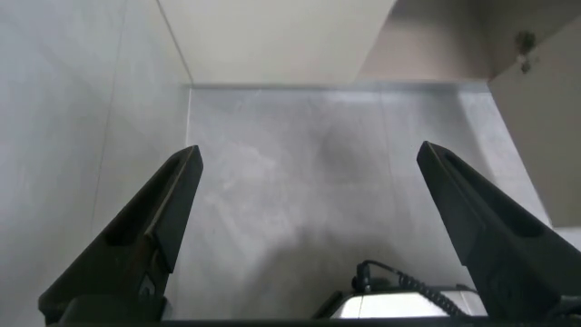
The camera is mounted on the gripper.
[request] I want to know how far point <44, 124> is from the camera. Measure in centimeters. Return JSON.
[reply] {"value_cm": 27.0}
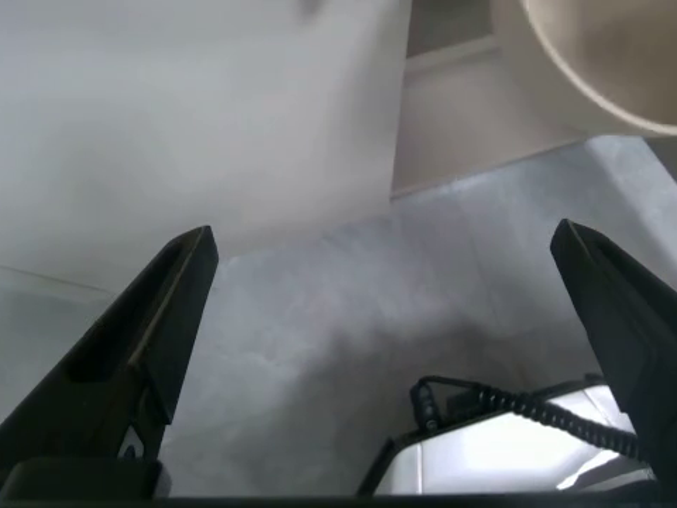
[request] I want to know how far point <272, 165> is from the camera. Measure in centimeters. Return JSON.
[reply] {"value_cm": 41.7}
